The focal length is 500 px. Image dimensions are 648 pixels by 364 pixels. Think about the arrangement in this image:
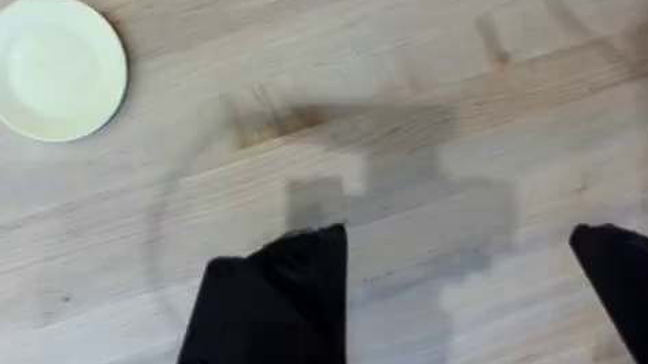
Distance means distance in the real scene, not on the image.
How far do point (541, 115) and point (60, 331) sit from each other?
444mm

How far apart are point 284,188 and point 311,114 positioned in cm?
6.6

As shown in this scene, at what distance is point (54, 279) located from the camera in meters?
0.42

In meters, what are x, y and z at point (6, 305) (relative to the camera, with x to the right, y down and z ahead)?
(-0.264, 0.104, 0.424)

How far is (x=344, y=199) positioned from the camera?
42.0 centimetres

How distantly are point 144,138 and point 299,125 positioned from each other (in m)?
0.13

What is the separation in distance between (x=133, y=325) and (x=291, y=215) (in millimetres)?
162

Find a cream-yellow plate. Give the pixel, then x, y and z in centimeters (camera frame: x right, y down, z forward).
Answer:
(52, 66), at (-21.7, -9.2, 41.5)

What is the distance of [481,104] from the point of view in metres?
0.42

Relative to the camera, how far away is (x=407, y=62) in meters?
0.42

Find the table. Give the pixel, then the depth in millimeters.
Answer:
(462,73), 416 millimeters

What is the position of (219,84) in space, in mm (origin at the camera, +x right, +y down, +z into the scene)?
(-85, -80, 417)

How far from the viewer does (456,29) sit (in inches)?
16.32

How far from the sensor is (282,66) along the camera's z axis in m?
0.42

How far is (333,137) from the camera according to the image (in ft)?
1.37

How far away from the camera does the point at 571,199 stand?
16.52 inches
